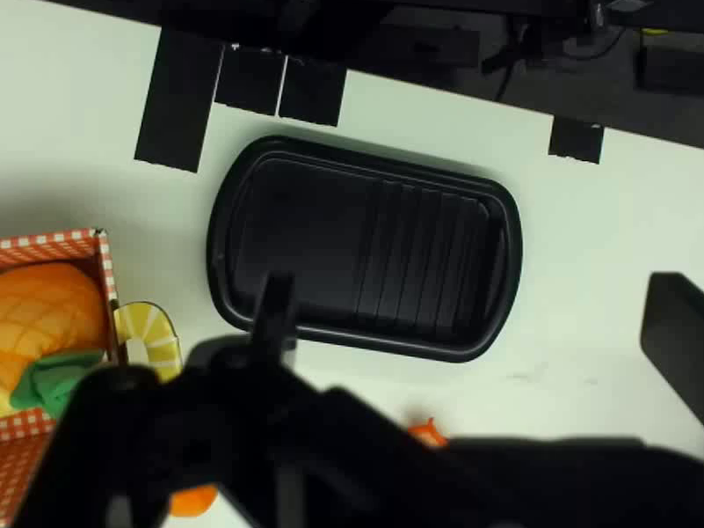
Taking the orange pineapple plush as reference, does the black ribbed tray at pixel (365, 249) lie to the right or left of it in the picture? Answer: right
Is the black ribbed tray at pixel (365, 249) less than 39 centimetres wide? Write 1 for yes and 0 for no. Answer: 1
